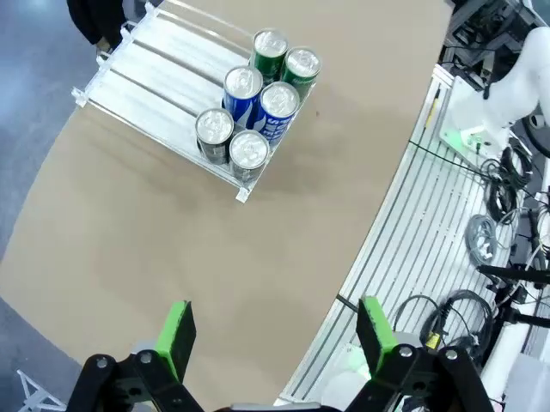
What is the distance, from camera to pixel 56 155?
1.539ft

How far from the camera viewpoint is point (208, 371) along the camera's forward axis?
18.96 inches

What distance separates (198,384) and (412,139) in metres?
0.738

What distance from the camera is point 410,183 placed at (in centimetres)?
72.2

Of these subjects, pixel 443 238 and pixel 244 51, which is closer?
pixel 244 51

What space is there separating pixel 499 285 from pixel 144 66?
1.067m

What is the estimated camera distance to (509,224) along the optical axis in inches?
29.66

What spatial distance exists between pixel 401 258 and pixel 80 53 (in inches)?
72.75

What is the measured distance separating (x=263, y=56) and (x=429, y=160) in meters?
0.549

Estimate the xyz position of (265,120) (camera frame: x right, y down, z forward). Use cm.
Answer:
(-1.6, -12.1, 41.5)

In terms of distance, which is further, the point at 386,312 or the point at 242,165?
the point at 386,312

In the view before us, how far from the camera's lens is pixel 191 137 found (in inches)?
19.84

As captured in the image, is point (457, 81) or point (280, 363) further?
point (457, 81)

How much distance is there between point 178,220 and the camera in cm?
49.8

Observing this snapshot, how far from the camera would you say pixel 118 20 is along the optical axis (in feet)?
3.354

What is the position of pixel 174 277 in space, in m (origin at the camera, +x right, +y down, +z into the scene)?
(-0.170, 0.116, 0.489)

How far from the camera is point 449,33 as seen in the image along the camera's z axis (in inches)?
58.78
